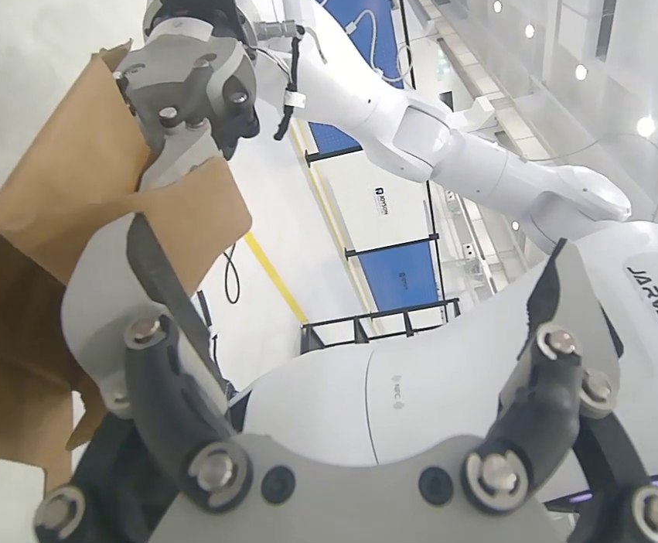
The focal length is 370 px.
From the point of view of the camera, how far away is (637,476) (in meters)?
0.064

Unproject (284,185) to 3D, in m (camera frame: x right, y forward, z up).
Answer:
(-0.344, 2.863, 0.668)

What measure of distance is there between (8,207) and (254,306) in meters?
1.969

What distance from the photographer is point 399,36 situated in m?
2.803

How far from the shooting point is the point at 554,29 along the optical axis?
13.955ft

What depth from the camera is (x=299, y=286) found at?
279.1cm

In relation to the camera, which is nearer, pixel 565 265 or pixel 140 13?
pixel 565 265

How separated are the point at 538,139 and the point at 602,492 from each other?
6107 millimetres

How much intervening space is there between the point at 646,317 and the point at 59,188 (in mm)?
407

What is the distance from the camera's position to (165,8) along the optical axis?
0.213 m

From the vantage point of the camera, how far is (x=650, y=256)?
32.9cm

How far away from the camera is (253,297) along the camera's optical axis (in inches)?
79.89

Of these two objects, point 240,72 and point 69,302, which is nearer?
point 69,302

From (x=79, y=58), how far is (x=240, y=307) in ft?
5.225

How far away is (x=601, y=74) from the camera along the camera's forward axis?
3861 millimetres

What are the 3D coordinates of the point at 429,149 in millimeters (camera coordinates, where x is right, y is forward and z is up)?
(140, 493, 169)

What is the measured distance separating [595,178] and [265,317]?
1.851 m

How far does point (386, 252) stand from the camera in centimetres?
423.3

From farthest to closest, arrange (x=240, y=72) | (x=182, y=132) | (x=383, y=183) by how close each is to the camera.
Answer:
(x=383, y=183) → (x=240, y=72) → (x=182, y=132)

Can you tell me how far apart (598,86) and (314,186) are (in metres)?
3.750

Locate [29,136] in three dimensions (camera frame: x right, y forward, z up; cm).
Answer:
(-24.1, 29.4, 10.7)

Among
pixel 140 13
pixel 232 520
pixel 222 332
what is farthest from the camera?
pixel 222 332

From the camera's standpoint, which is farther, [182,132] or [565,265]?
[182,132]
